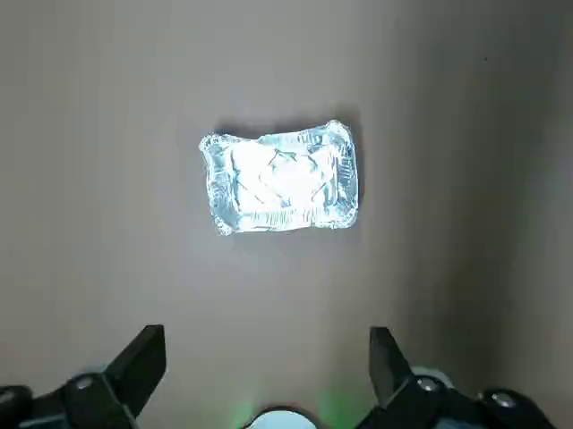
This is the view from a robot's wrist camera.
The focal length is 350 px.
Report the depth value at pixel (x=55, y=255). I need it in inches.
Maybe 24.9 inches.
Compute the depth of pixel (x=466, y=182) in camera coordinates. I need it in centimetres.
53.5 centimetres from the camera.
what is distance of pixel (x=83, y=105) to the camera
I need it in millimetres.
Approximately 555 millimetres.
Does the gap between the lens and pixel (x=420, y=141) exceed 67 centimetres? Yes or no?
No.
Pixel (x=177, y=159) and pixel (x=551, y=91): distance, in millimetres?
Just about 566 millimetres.
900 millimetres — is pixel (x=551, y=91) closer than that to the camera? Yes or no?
Yes.
